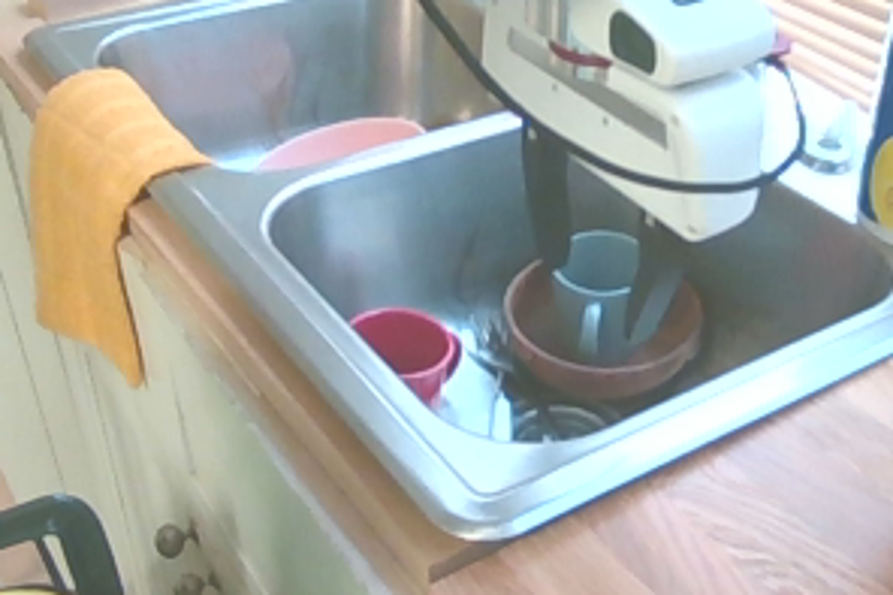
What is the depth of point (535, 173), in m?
0.689
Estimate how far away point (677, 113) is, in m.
0.530
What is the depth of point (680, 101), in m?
0.527
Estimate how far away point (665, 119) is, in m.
0.555
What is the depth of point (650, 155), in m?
0.571
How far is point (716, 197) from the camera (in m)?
0.549
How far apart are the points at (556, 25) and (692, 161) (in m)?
0.094
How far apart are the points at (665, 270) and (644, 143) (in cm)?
8.1
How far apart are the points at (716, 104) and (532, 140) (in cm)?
16.7
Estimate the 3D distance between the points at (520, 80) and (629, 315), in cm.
14.3
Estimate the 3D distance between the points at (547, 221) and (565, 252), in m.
0.030
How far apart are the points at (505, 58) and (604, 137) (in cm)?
9.6
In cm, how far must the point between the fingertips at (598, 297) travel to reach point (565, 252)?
4.1
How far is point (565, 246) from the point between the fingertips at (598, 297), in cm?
4.2
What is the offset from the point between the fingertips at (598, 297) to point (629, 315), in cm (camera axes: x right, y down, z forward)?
1.2, 1.1, -4.5
